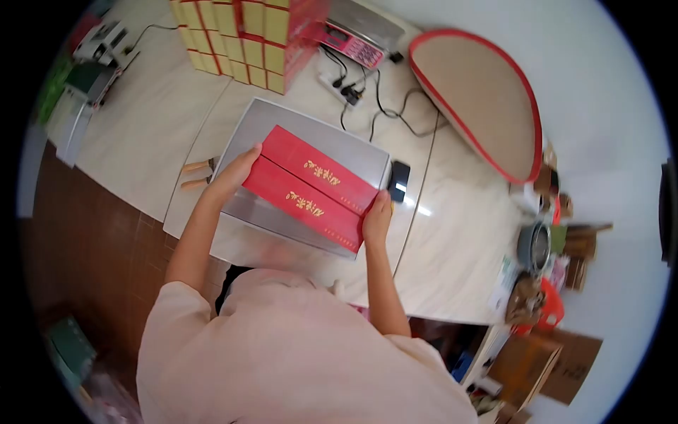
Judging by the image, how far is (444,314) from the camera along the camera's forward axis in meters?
0.789

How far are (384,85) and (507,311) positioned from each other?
138.2cm

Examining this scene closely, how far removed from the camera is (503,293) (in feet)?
2.997

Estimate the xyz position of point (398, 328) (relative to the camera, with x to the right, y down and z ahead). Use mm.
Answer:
(101, 224, 373)

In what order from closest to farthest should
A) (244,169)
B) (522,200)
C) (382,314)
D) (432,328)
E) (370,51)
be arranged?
(244,169)
(382,314)
(370,51)
(522,200)
(432,328)

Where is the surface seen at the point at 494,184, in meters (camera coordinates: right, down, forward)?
(0.731, -0.141, 0.884)

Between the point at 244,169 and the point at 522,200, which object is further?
the point at 522,200

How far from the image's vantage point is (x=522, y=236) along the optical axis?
0.923 meters

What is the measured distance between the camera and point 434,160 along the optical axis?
78.1 centimetres

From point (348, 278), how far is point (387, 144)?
458 mm

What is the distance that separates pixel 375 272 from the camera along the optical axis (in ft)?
1.308

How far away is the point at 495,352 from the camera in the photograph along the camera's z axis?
92.3 cm

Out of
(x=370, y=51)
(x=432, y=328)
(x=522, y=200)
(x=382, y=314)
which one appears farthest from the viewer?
(x=432, y=328)

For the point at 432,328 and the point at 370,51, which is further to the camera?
the point at 432,328

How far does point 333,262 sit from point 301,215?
284 mm

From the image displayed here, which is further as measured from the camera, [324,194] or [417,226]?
[417,226]

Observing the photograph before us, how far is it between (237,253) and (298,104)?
514 millimetres

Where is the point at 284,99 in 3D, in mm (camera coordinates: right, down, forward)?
(-199, -369, 615)

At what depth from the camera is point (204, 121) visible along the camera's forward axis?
0.538 meters

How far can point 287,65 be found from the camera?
0.493 meters

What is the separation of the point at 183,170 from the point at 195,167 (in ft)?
0.186

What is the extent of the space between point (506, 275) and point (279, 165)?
47.48 inches

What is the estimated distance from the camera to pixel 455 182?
31.79 inches
